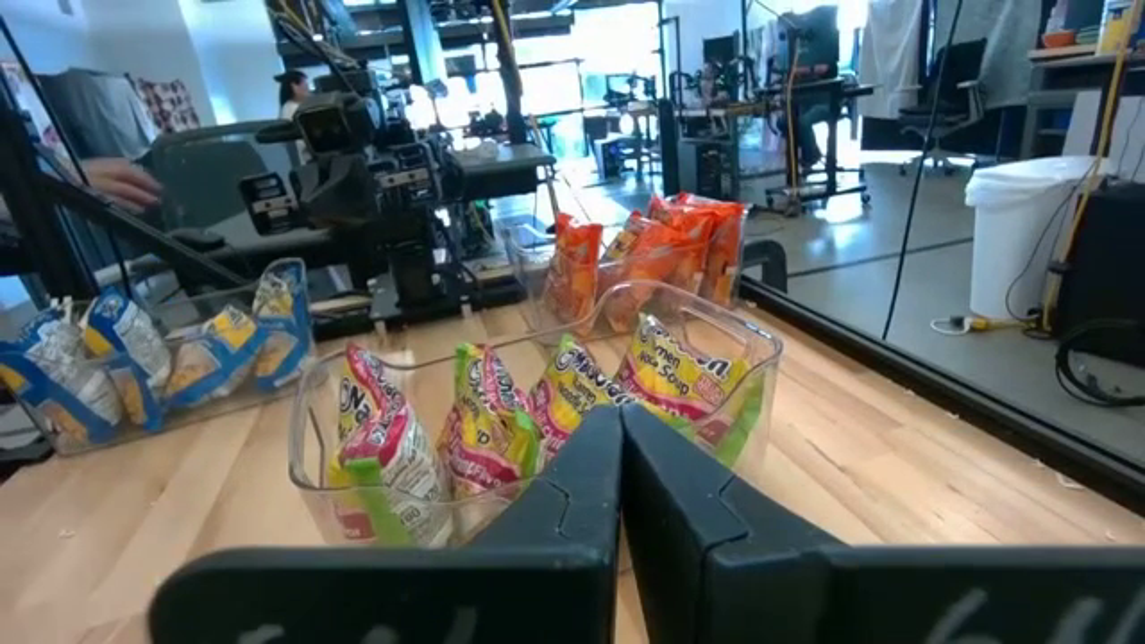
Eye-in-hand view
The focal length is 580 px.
- Estimate the packet near (217,355)'s real width, not how big it looks in the image.
- About 62 mm.
- What's your best estimate of how long the packet near (217,355) is?
- About 107 mm.
